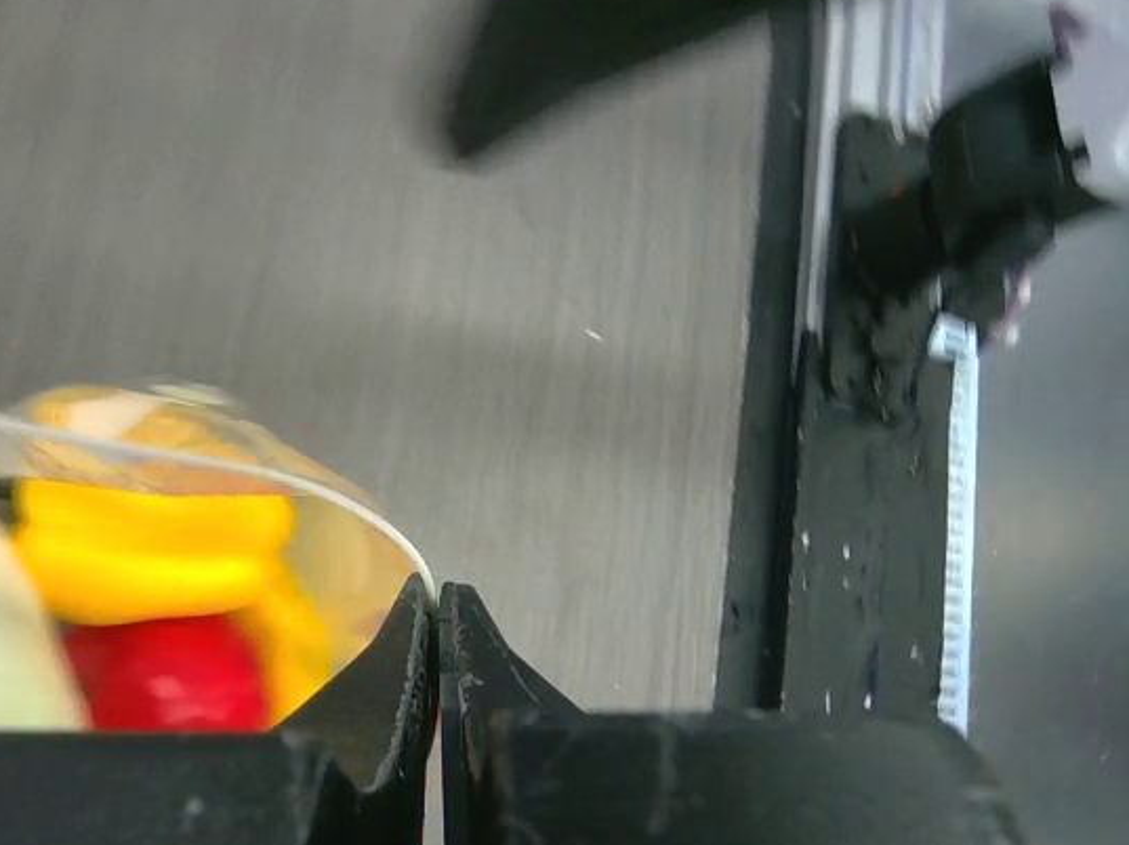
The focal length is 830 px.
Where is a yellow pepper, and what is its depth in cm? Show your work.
Position in the image: (110, 558)
Edges: (14, 549), (277, 567)
Size in pixels = sqrt((277 - 14)^2 + (567 - 549)^2) = 264 px
True size: about 8.0 cm
Distance from the camera = focal length * true size / size in pixels = 830 * 8.0 / 264 = 25.2 cm
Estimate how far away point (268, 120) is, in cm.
43.5
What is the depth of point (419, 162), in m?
0.454
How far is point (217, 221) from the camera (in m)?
0.420
